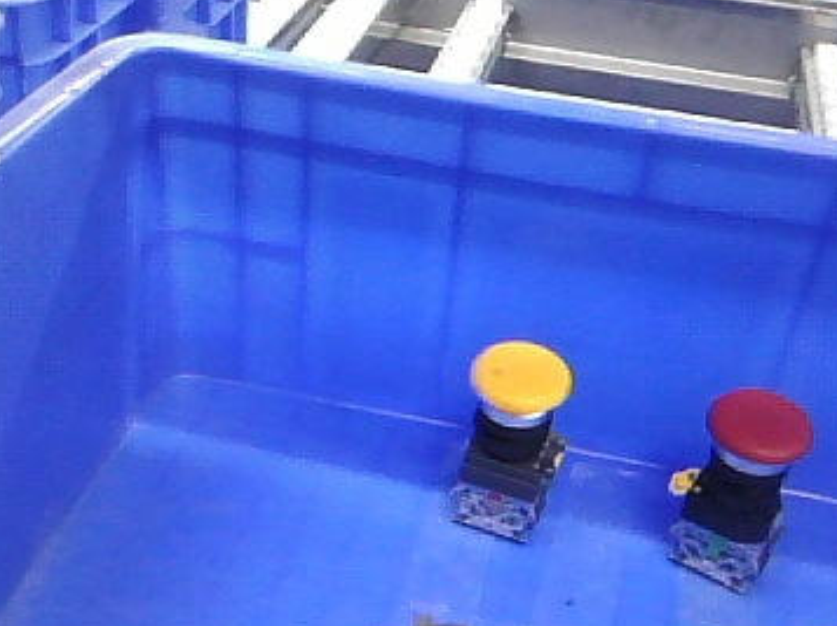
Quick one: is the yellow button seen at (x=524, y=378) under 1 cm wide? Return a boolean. False
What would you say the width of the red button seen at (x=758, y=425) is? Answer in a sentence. The real width of the red button seen at (x=758, y=425) is roughly 4 cm.
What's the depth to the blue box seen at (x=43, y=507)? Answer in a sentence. The range from the camera to the blue box seen at (x=43, y=507) is 43 cm.
